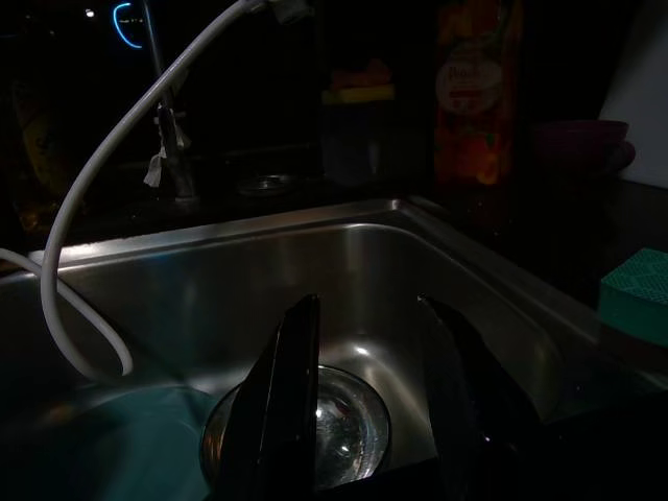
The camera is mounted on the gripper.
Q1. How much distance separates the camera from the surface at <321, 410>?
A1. About 17.0 inches.

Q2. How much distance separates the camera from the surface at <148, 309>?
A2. About 19.5 inches.

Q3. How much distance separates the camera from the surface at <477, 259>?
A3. About 15.0 inches.

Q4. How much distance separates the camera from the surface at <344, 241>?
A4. About 20.8 inches.

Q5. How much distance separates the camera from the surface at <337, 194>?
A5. About 21.6 inches.

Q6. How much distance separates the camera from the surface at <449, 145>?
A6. About 20.3 inches.

